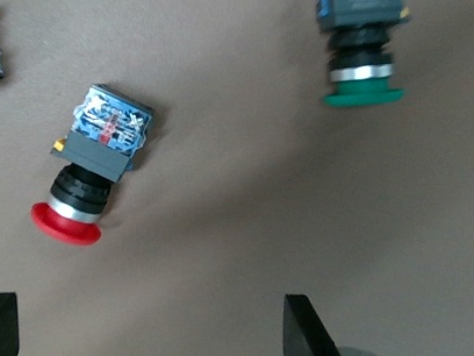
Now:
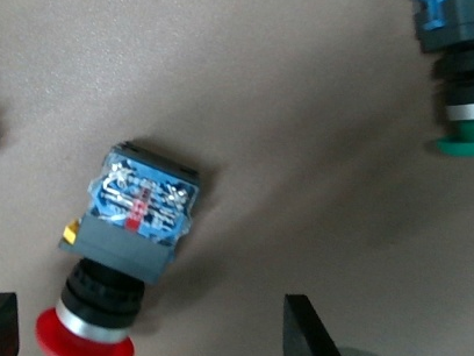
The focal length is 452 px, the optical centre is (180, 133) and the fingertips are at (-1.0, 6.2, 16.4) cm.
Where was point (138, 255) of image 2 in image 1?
[107, 161]
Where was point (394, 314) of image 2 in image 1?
[291, 222]
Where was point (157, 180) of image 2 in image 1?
[123, 109]
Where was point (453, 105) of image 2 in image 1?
[333, 70]
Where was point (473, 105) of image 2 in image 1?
[344, 70]
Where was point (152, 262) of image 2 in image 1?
[117, 166]
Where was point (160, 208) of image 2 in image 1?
[124, 129]
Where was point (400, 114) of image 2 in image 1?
[302, 76]
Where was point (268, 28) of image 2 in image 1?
[211, 7]
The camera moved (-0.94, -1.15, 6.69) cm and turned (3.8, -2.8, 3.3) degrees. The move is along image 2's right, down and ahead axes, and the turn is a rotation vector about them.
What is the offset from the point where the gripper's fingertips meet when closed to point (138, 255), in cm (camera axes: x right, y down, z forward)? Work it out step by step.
Same point in image 1: (107, 161)
Lens distortion: small
Without the rotation = (107, 161) rotated by (-3.8, 2.8, -3.3) degrees = (132, 194)
Parallax in y = 194 - 255 = -61 px
Pixels from centre = 194 - 133 = 61 px
Depth = (focal length × move down - pixels from centre × move ahead) / parallax = (452 × (-1.15) - 61 × 6.69) / (-61) = (-519.8 - 408.09) / (-61) = -927.89 / (-61) = 15.2 cm
Right of the camera = (x - centre x) × depth / focal length = (138 - 180) × 15.2 / 452 = -1.4 cm
Down from the camera = (y - centre y) × depth / focal length = (255 - 133) × 15.2 / 452 = 4.1 cm
From the fingertips = (right, down, depth) - fingertips = (-1.4, 4.1, 15.2) - (-1.0, 6.2, 16.4) = (-0.4, -2.1, -1.2) cm
Is that point where the fingertips would close? no
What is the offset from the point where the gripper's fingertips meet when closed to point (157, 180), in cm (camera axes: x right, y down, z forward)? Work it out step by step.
Same point in image 1: (123, 109)
Lens distortion: small
Without the rotation = (123, 109) rotated by (-3.8, 2.8, -3.3) degrees = (145, 142)
Parallax in y = 142 - 180 = -38 px
Pixels from centre = 142 - 133 = 9 px
Depth = (focal length × move down - pixels from centre × move ahead) / parallax = (452 × (-1.15) - 9 × 6.69) / (-38) = (-519.8 - 60.21) / (-38) = -580.01 / (-38) = 15.3 cm
Right of the camera = (x - centre x) × depth / focal length = (157 - 180) × 15.3 / 452 = -0.8 cm
Down from the camera = (y - centre y) × depth / focal length = (180 - 133) × 15.3 / 452 = 1.6 cm
From the fingertips = (right, down, depth) - fingertips = (-0.8, 1.6, 15.3) - (-1.0, 6.2, 16.4) = (0.2, -4.6, -1.1) cm
Is that point where the fingertips would close? no
